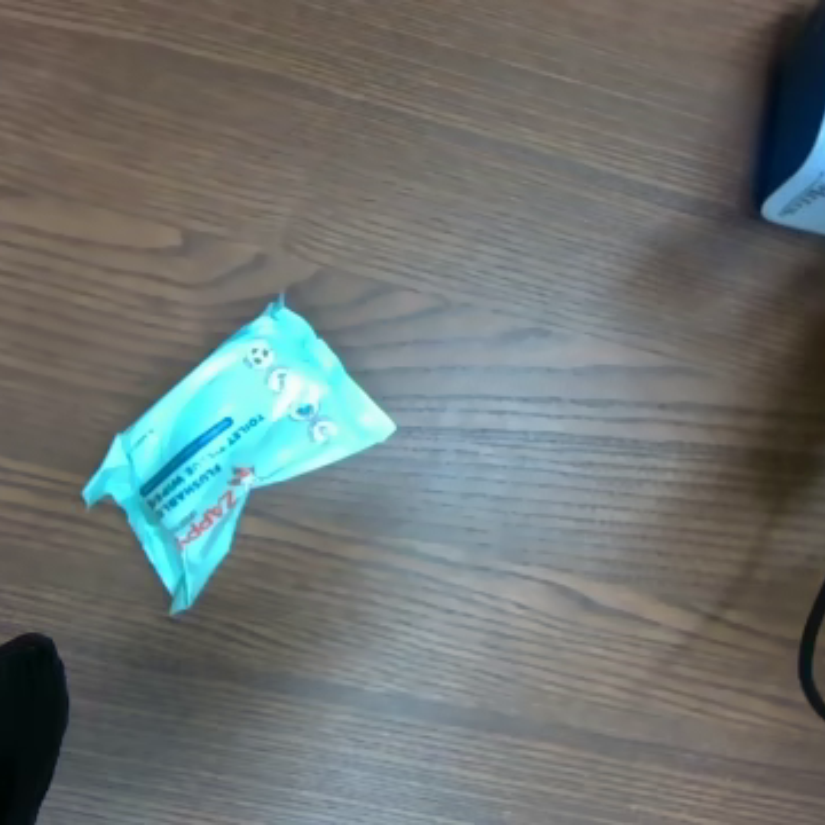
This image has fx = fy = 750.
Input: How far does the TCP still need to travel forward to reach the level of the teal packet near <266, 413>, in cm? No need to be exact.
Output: 22 cm
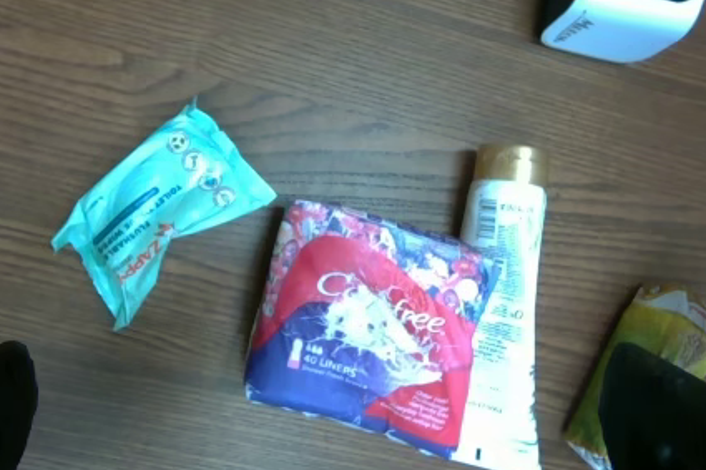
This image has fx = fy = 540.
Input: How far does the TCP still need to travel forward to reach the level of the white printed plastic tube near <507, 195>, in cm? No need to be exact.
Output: 23 cm
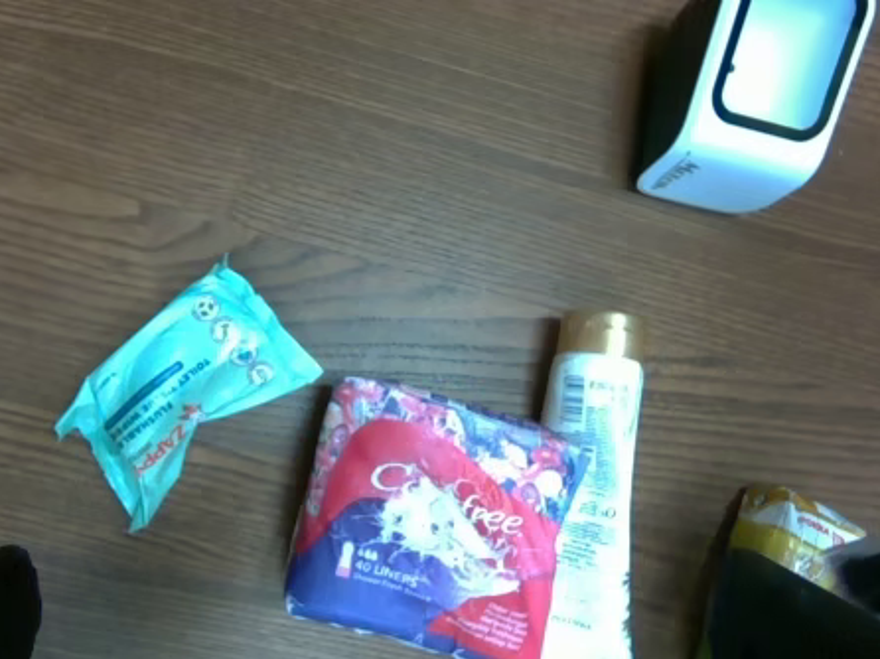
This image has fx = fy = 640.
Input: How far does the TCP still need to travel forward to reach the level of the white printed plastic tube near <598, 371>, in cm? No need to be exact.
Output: 23 cm
